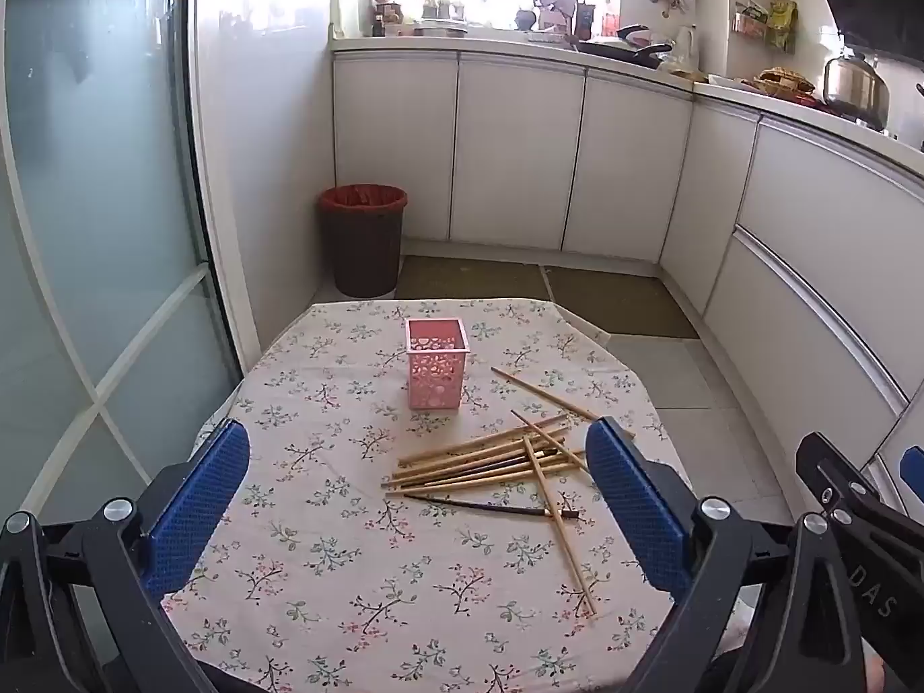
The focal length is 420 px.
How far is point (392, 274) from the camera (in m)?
1.305
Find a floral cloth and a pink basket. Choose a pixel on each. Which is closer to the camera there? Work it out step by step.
Floral cloth: pixel (328, 589), depth ≈ 33.1 cm
Pink basket: pixel (429, 383), depth ≈ 52.3 cm
Comparison: 33.1 < 52.3
Answer: floral cloth
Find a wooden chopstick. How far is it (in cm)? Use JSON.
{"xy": [552, 507], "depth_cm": 40.4}
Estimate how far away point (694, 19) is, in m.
1.226
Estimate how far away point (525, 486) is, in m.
0.446
